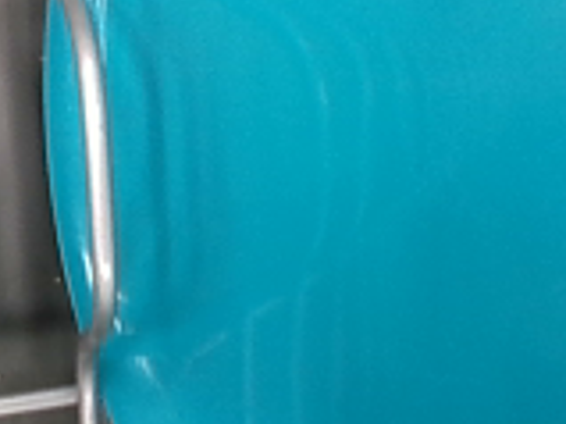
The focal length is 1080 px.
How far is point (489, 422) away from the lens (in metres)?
0.176

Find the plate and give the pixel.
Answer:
(528, 236)

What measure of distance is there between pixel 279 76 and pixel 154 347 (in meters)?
0.056

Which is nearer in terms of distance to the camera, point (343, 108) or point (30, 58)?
point (343, 108)

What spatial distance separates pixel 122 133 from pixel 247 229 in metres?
0.029

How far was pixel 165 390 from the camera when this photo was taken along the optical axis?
8.04 inches

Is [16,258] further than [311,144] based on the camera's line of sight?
Yes

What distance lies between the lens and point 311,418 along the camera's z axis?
0.190 metres

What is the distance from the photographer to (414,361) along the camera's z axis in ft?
0.601

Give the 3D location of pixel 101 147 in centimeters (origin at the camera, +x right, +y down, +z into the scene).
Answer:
(-3.2, -1.1, 19.5)

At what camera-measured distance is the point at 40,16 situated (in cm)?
21.5

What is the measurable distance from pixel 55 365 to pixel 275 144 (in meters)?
0.069

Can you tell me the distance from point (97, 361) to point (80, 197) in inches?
1.25

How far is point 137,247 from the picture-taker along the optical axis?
0.668 ft

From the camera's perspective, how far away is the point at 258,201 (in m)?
0.195

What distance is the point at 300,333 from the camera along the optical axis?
192mm

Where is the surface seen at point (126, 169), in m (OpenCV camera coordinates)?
(-0.029, -0.008, 0.202)

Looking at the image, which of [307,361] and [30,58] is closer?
[307,361]
